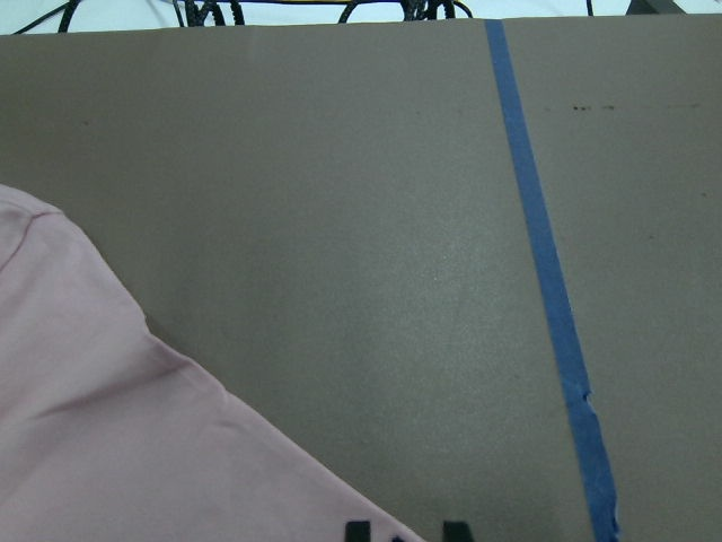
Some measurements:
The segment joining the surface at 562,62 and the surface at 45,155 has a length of 27.1 centimeters.
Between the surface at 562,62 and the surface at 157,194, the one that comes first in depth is the surface at 157,194.
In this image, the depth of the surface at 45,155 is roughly 25.3 centimeters.
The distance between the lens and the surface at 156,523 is 16.4 centimeters.
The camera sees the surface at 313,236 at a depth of 22.4 centimeters.
